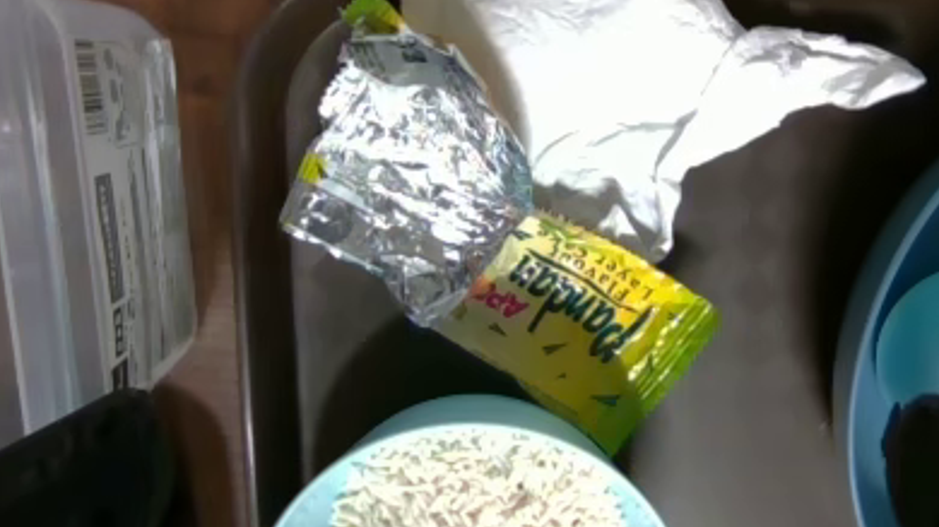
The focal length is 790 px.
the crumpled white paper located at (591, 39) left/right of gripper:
right
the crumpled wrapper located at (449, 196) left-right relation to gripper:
left
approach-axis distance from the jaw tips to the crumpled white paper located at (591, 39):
13.8 cm
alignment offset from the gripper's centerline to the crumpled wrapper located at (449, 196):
2.2 cm left, 3.7 cm down
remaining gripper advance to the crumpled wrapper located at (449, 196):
12.8 cm
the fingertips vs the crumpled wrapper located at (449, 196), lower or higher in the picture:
lower
